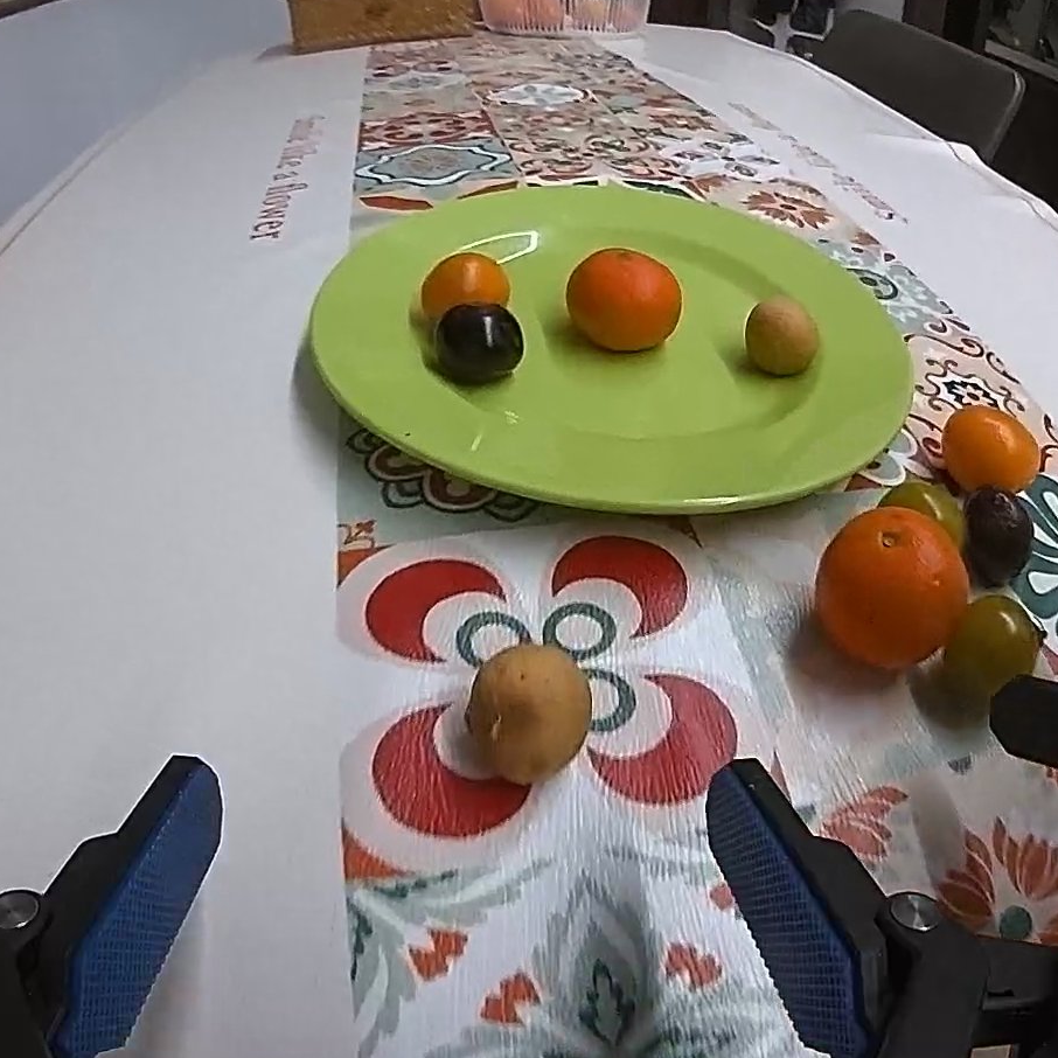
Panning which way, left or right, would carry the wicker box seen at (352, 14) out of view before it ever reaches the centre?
right

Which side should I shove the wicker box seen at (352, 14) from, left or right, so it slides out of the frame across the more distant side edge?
left

